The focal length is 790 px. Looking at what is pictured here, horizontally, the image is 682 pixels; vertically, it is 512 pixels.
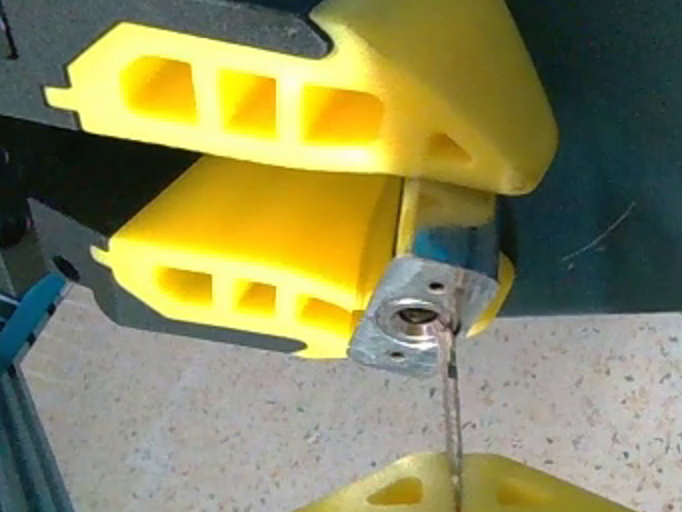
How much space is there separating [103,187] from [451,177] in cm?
6.1

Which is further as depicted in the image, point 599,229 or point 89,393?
point 89,393

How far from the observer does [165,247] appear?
12.7 centimetres

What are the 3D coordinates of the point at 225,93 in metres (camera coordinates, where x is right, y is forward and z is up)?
(-0.015, 0.103, 0.021)

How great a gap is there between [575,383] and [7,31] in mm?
237

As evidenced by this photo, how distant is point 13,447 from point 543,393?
441 millimetres

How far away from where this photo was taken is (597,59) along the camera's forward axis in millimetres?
111

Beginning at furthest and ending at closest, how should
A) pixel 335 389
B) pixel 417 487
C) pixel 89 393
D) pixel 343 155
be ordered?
pixel 89 393 → pixel 335 389 → pixel 343 155 → pixel 417 487

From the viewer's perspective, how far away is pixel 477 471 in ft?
0.278

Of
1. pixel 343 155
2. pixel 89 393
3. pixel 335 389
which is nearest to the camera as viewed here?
pixel 343 155

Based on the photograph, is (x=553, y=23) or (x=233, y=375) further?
(x=233, y=375)

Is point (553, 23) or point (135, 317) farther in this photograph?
point (135, 317)

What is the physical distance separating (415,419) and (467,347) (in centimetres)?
3.8

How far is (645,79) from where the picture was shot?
10.4cm

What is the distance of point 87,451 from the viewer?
1.705 ft

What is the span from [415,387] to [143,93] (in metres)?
0.256

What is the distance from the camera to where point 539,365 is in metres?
0.300

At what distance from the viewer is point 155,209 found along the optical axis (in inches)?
5.15

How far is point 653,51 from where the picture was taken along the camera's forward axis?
4.01 inches

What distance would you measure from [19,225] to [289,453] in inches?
10.36

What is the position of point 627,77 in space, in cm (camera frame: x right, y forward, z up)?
(4.1, 10.7, 2.6)

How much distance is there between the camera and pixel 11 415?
63.2 centimetres

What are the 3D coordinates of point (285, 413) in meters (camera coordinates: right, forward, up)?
(-0.026, 0.397, -0.077)
